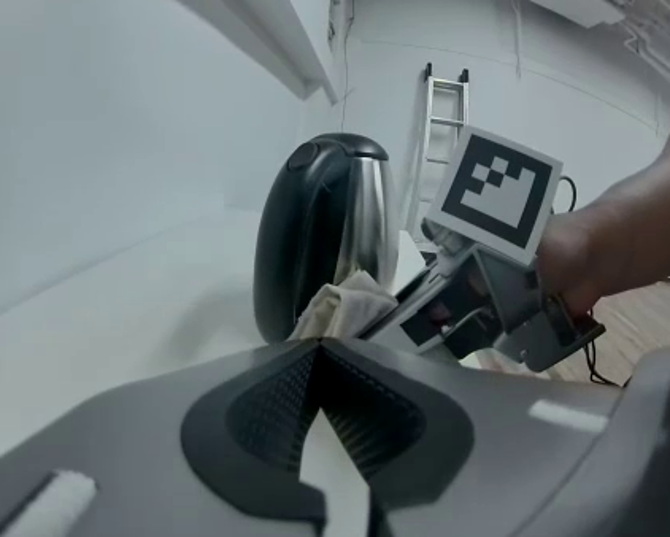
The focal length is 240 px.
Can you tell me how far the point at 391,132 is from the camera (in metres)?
1.858

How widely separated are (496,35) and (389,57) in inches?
45.35

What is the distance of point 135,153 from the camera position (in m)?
0.339

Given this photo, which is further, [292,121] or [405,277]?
[292,121]

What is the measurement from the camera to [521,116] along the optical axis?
5.560 feet

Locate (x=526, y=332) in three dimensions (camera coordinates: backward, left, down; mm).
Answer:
(-124, -114, 42)

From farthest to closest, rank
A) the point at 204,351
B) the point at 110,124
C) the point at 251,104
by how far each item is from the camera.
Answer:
the point at 251,104, the point at 110,124, the point at 204,351

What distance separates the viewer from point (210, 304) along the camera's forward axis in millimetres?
297

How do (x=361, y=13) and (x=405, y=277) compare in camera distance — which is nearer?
(x=405, y=277)

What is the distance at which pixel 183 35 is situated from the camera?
318mm

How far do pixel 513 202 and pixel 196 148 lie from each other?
0.662 meters

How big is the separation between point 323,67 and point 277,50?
347 mm

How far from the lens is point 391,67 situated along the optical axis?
5.302ft

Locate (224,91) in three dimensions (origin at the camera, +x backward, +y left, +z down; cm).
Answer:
(-54.0, 32.4, -51.0)

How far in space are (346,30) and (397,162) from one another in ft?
4.257

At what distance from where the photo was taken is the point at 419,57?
1.561m

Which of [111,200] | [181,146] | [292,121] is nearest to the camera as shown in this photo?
[111,200]

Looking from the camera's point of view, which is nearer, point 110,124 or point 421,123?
point 110,124

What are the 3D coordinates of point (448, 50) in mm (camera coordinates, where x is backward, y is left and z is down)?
(-1505, -1069, -1907)

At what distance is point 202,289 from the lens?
320mm

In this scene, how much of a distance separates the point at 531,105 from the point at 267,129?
2535mm

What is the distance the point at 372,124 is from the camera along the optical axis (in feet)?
6.021

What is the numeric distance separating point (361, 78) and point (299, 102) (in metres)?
0.913
